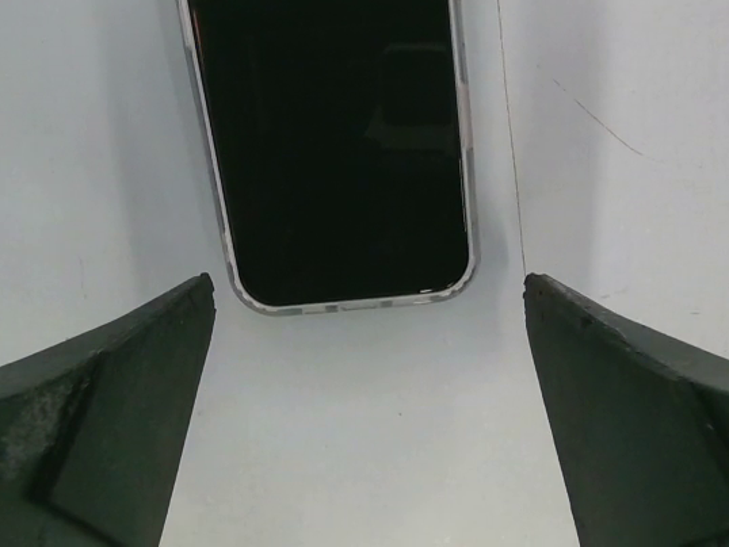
Q: Is the phone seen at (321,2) sitting left or right of the fingertips?
A: Left
Q: How far away from the viewer does the phone sit? Don't use digits.
A: Six inches
